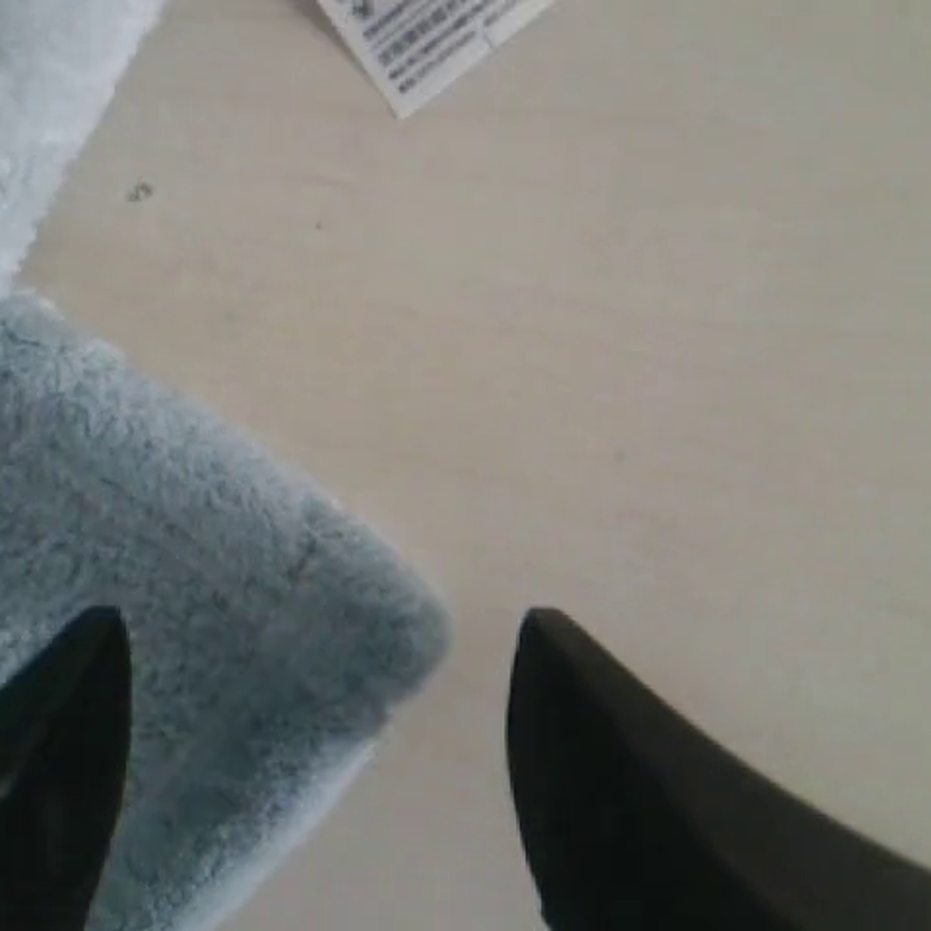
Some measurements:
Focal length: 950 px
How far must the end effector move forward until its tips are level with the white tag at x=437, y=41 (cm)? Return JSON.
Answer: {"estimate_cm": 3.0}
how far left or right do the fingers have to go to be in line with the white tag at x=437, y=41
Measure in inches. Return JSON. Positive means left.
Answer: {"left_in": -0.6}
